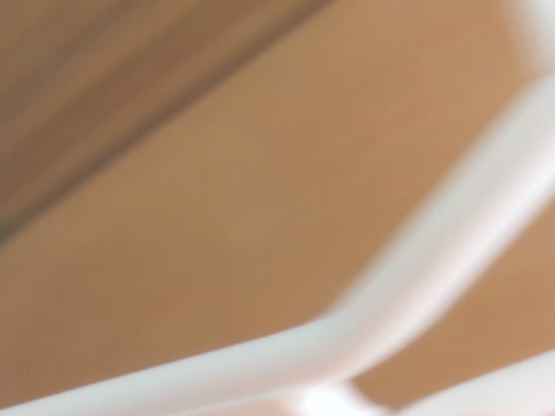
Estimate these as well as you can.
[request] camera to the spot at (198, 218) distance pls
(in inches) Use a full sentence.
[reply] Looking through the camera, the spot at (198, 218) is about 39.4 inches away.
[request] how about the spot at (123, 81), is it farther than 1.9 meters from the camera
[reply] No.
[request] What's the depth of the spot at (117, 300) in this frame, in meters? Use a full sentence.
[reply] In this image, the depth of the spot at (117, 300) is roughly 1.052 meters.
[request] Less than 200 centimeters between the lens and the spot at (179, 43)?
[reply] Yes.
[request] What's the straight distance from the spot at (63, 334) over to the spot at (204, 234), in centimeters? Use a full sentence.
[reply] As the crow flies, the spot at (63, 334) to the spot at (204, 234) is 17.9 centimeters.
